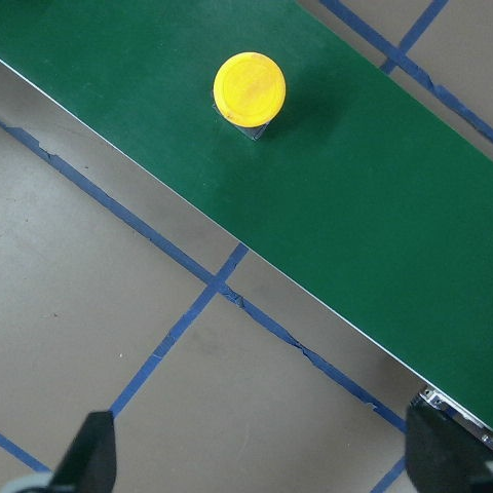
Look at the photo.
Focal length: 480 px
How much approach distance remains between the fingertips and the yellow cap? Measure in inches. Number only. 4.5
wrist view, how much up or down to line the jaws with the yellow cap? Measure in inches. 5.2 up
